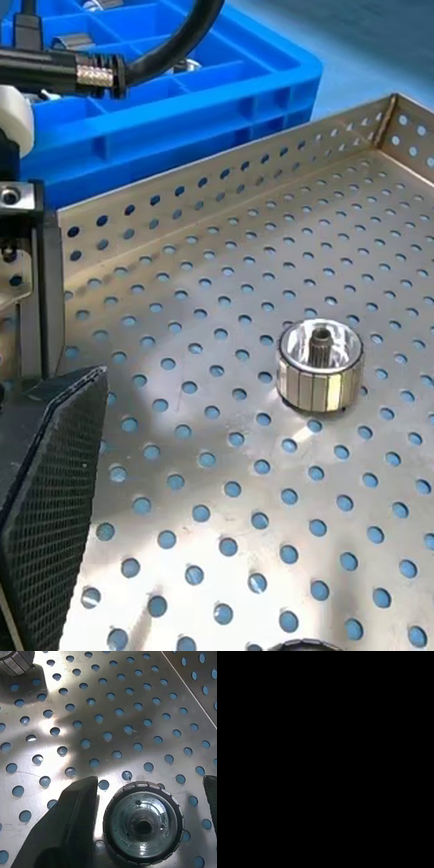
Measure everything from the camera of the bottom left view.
Input: Say the depth of the metal roller seen at (141,823).
Output: 9.3cm
Input: What's the minimum gripper opening that fits around the metal roller seen at (141,823)?
Output: 3.6cm
